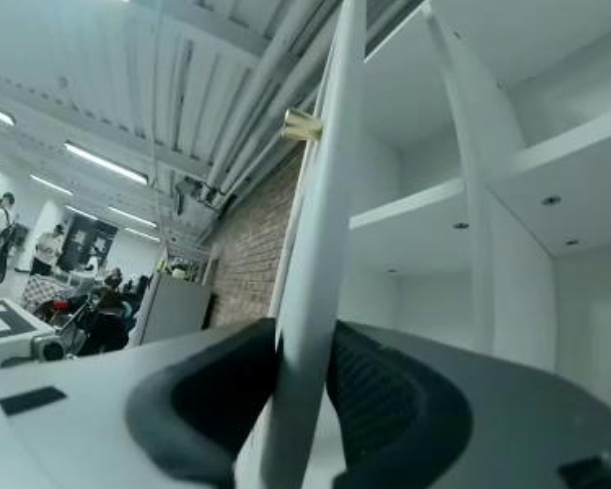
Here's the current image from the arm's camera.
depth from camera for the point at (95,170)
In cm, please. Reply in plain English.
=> Looking through the camera, the point at (95,170) is about 329.0 cm away.
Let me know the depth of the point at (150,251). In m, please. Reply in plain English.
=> The distance between the lens and the point at (150,251) is 5.049 m.
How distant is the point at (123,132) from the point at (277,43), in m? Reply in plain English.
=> Measured point to point, the point at (277,43) and the point at (123,132) are 2.443 m apart.
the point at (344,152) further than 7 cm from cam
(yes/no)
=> yes
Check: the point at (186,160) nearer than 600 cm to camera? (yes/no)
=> yes
